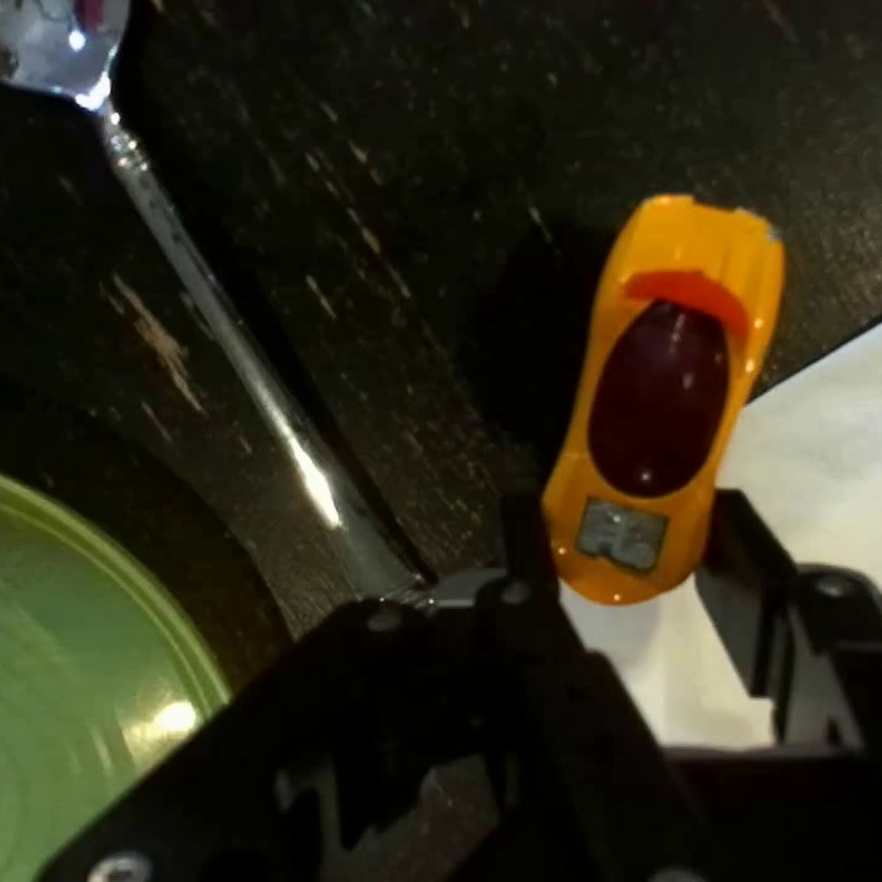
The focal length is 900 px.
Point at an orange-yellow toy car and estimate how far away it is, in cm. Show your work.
Location: (693, 271)
Edges: (609, 603), (712, 207)
Apparent size = sqrt((712 - 609)^2 + (603 - 207)^2) = 409 px
Real size: about 7.0 cm
Depth = focal length * real size / apparent size = 900 * 7.0 / 409 = 15.4 cm
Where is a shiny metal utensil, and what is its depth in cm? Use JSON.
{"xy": [41, 44], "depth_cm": 16.9}
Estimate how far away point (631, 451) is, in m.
0.153
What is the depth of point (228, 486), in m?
0.197
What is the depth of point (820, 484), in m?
0.192
